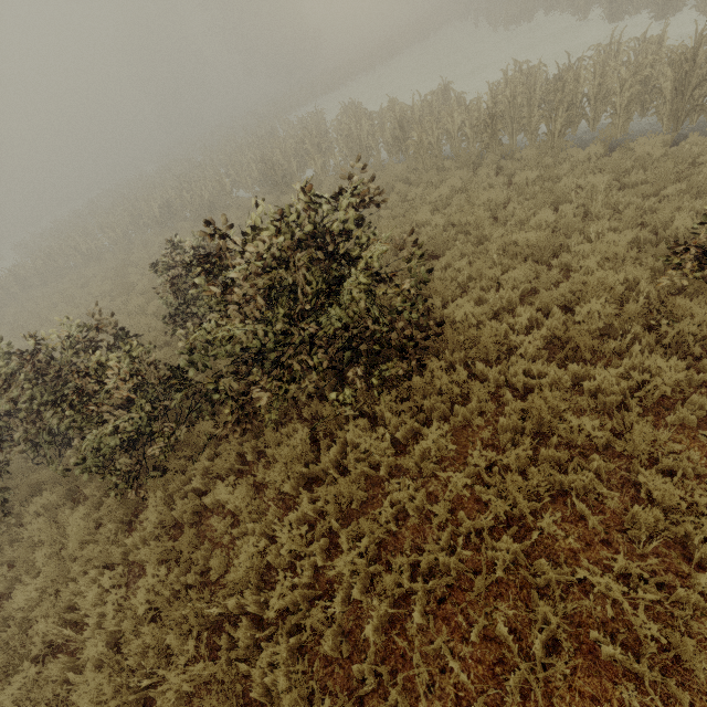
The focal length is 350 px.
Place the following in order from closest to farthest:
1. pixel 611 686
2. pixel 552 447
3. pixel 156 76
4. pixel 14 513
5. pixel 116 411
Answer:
pixel 611 686
pixel 552 447
pixel 116 411
pixel 14 513
pixel 156 76

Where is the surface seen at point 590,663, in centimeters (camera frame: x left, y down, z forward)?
(-225, 294, 335)

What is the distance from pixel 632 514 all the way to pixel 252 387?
4.97 metres

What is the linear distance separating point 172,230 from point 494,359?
20133 mm

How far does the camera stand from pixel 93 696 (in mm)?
4406

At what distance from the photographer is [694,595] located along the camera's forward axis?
3.25 m

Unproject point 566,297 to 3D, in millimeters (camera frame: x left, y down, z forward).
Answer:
(-3659, -960, 6082)

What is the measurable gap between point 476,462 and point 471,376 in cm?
173

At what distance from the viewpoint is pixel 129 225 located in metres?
22.3

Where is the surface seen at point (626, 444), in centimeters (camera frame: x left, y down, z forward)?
(-321, 107, 414)

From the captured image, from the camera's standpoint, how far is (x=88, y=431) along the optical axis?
234 inches

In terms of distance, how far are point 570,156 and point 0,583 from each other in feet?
51.2

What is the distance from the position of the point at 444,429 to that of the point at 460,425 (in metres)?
0.54

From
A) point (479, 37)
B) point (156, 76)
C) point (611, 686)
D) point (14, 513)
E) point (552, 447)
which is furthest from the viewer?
point (156, 76)

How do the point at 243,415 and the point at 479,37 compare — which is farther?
the point at 479,37

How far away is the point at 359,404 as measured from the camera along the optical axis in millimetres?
5648

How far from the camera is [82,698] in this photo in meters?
4.54

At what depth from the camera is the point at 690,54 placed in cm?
779

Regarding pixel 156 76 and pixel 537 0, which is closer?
pixel 537 0

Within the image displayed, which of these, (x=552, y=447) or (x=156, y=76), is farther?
(x=156, y=76)

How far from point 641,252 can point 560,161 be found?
14.9ft
